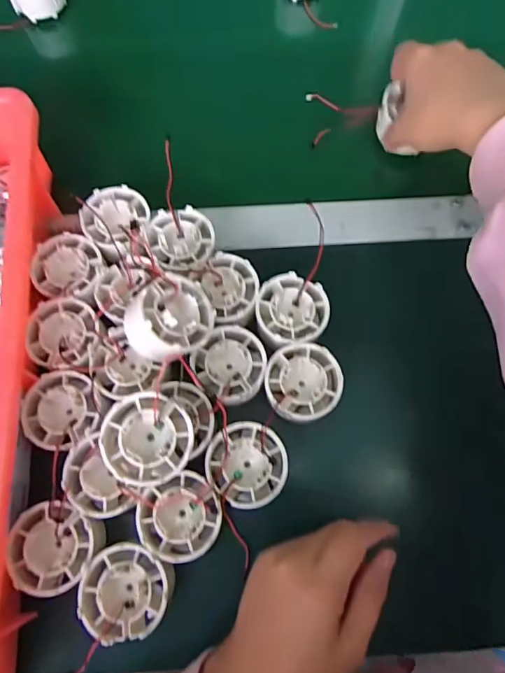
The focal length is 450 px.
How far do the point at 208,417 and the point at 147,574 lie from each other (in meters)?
0.100

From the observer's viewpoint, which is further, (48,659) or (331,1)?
(331,1)

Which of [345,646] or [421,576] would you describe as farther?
[421,576]

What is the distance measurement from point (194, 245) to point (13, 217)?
122mm

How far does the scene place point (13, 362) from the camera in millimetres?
270

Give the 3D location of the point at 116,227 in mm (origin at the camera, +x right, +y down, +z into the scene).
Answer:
(-109, -87, 359)

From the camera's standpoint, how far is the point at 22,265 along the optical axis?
29.5cm

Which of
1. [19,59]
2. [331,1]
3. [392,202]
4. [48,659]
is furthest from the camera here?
[331,1]

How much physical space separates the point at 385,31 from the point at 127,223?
0.558 meters

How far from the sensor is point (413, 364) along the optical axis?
413mm

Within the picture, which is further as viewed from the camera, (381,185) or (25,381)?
(381,185)

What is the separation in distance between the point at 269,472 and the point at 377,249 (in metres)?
0.226

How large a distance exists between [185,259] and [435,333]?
0.232 metres

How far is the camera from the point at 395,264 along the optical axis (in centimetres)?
40.5

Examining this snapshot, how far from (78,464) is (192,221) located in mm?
193

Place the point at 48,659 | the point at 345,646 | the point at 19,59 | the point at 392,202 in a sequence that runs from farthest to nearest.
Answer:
the point at 19,59, the point at 392,202, the point at 48,659, the point at 345,646

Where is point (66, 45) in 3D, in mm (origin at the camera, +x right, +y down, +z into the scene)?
(-202, -318, 488)

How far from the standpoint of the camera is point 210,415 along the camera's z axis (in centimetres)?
29.7

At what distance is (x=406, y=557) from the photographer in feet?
1.265

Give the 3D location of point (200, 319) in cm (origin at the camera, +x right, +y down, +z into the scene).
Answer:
(-3.5, -1.2, 30.2)

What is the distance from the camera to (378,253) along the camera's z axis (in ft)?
1.324

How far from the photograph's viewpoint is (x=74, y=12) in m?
0.479

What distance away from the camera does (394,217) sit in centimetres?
39.4
